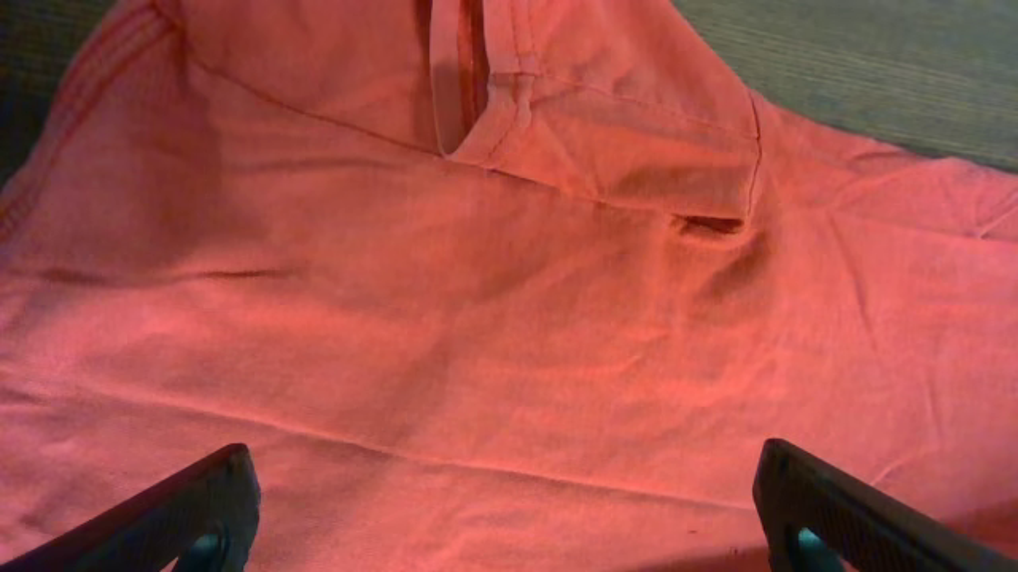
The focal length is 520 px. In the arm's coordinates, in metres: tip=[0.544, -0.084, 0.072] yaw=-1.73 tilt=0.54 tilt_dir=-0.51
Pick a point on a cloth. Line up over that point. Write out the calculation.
Cloth: pixel (433, 245)
Spot straight below the gripper: (458, 398)
Offset right in the picture ≈ -0.009 m
Offset up in the picture ≈ 0.050 m
Picture right, in the arm's axes = (cos(yaw), sin(yaw)) = (cos(-1.73), sin(-1.73)) = (-0.159, -0.987)
Picture up, in the arm's axes = (-sin(yaw), cos(yaw)) = (0.987, -0.159)
Move = offset right × picture right + offset up × picture up = -0.009 × (-0.159, -0.987) + 0.050 × (0.987, -0.159) = (0.051, 0.001) m
Goal = tip + move = (0.544, -0.084) + (0.051, 0.001) = (0.595, -0.083) m
Length of the move = √(0.051² + 0.001²) = 0.051 m
Lined up already (within 0.02 m)? 0.051 ≥ 0.02, so no
